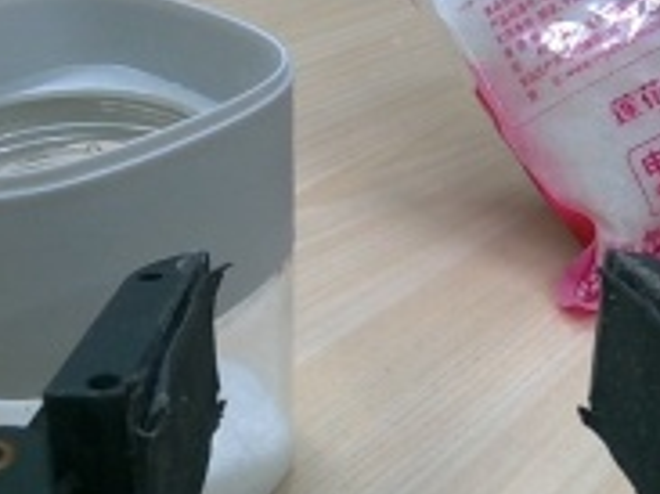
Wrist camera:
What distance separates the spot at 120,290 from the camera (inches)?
About 4.1 in.
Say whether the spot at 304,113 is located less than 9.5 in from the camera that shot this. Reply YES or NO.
NO.
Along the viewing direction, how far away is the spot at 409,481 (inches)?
About 7.4 in.
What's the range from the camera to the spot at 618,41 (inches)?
About 9.3 in.
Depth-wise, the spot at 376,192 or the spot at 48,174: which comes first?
The spot at 48,174.
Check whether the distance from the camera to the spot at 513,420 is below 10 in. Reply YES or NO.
YES.
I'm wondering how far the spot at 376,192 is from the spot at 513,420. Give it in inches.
About 4.7 in.
